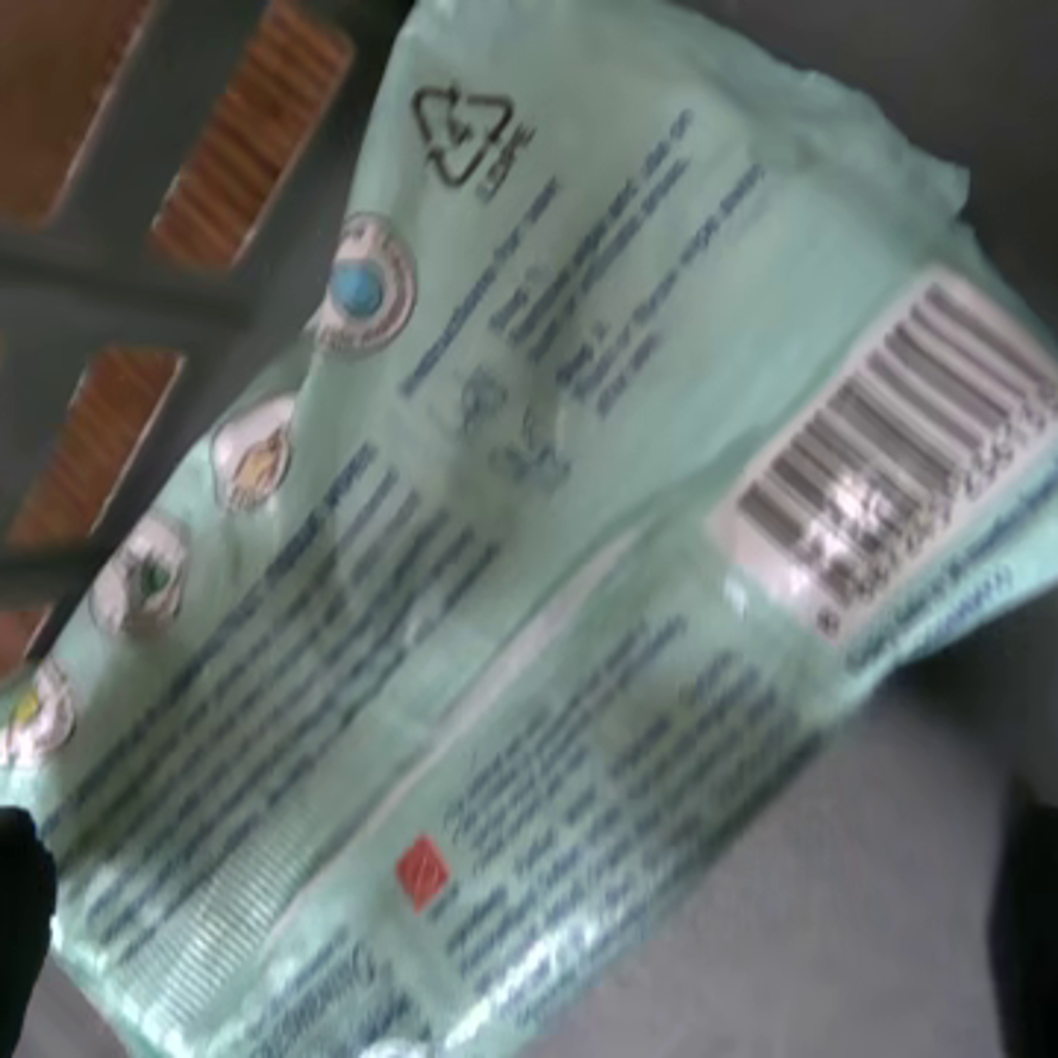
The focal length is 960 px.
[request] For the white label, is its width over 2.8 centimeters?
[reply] no
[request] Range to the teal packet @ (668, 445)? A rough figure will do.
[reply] 8 centimeters
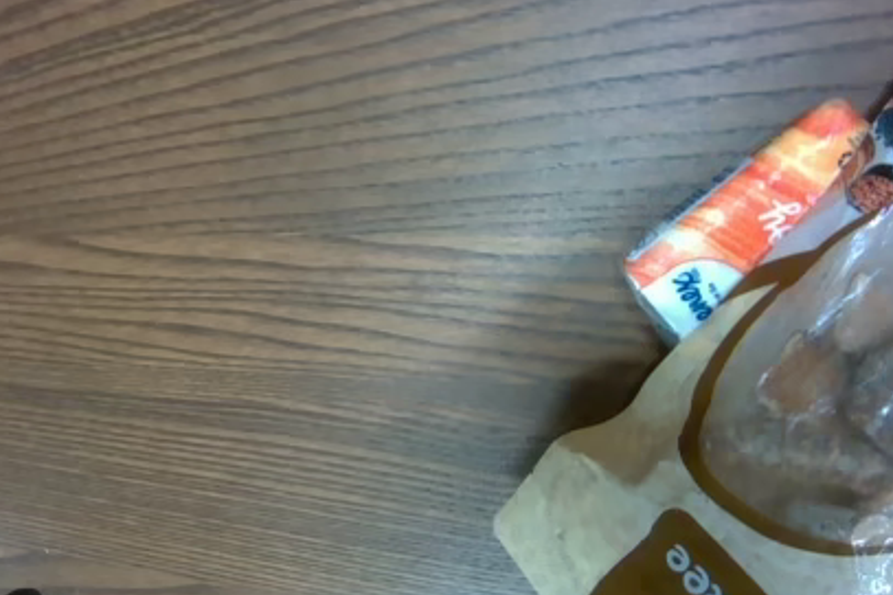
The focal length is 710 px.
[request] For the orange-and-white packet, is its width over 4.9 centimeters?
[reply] no
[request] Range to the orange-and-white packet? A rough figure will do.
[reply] 22 centimeters
